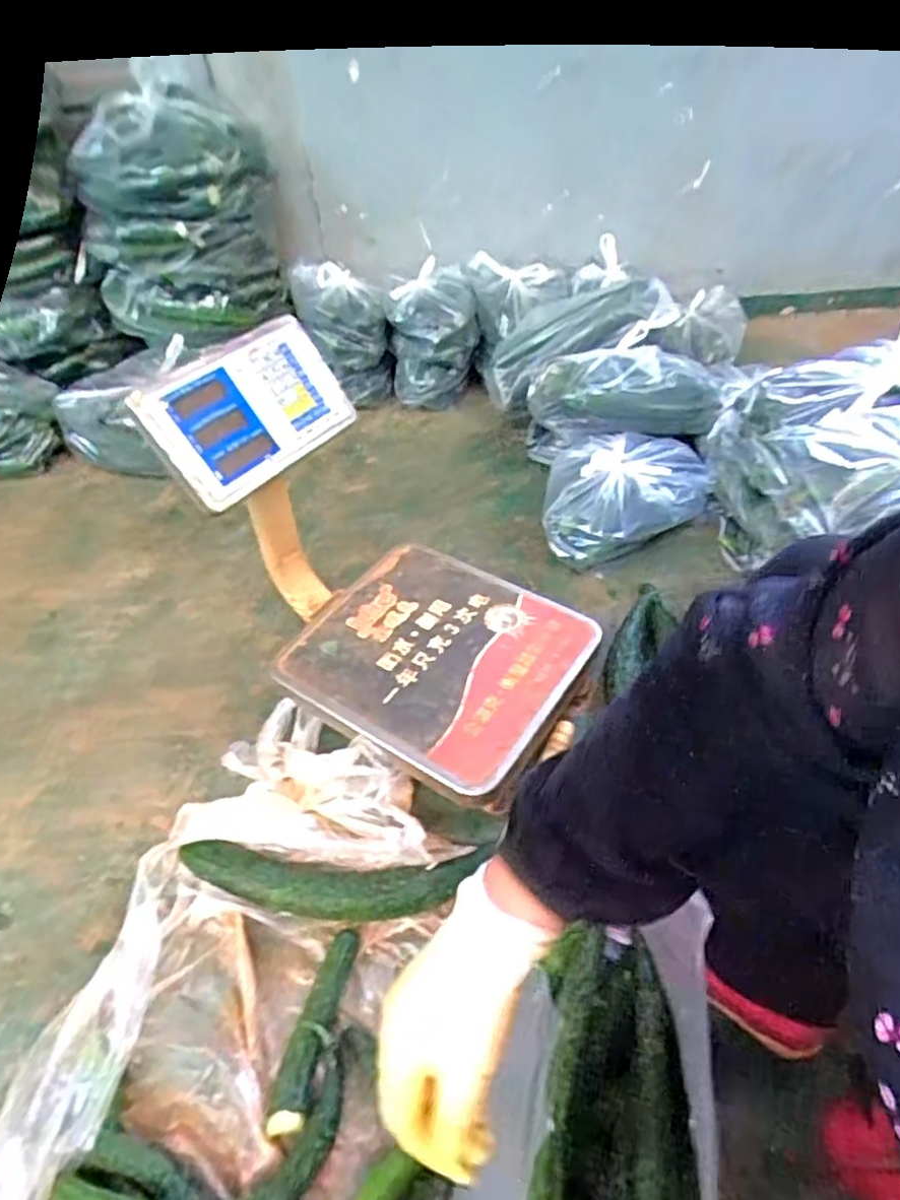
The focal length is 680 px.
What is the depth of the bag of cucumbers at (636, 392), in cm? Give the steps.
Edges: (529, 390), (722, 392)
True size ≈ 33.4 cm
Apparent size = √((722 − 529)² + (392 − 390)²) = 193 px
Distance = focal length × true size / apparent size = 680 × 33.4 / 193 = 117.7 cm
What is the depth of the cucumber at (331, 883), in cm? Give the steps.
Edges: (179, 851), (491, 855)
True size ≈ 33.3 cm
Apparent size = √((491 − 179)² + (855 − 851)²) = 312 px
Distance = focal length × true size / apparent size = 680 × 33.3 / 312 = 72.6 cm
